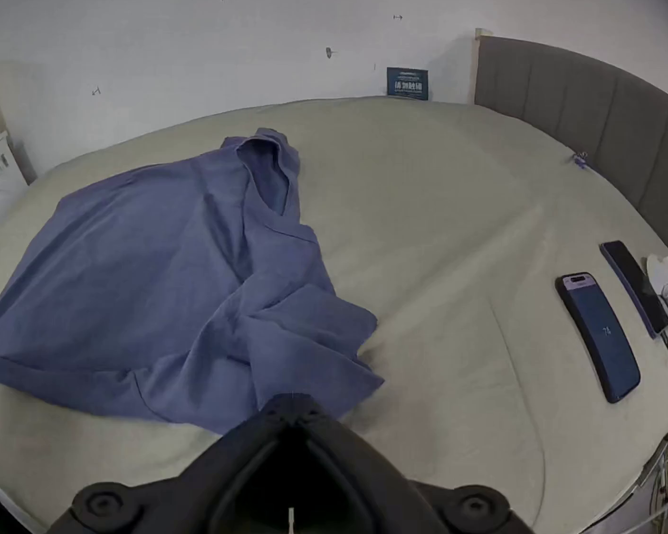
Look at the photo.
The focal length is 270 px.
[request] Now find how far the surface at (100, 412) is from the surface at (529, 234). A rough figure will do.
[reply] 48 cm
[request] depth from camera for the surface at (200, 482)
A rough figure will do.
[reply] 5 cm
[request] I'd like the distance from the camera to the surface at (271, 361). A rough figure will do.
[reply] 14 cm
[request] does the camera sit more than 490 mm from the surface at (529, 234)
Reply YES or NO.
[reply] NO
